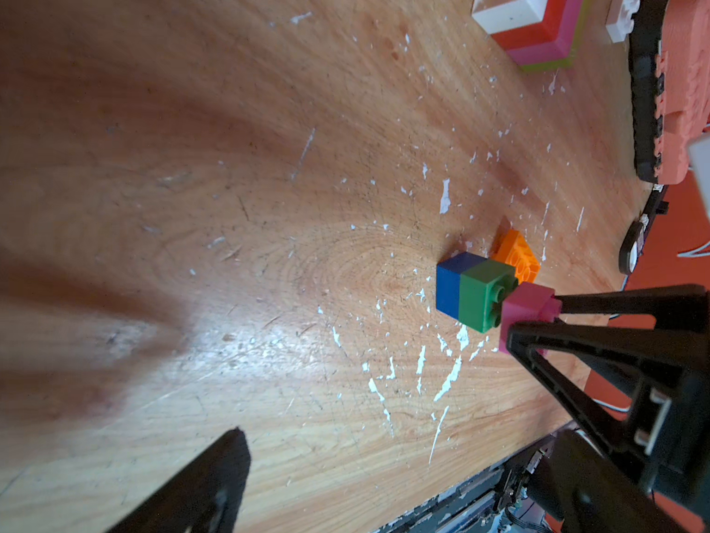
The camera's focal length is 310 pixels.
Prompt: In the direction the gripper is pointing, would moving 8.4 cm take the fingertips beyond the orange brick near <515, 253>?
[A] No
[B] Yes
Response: A

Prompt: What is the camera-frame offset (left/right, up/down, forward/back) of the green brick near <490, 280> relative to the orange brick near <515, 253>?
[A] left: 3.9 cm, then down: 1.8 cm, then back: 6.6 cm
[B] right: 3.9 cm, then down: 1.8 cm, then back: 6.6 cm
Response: A

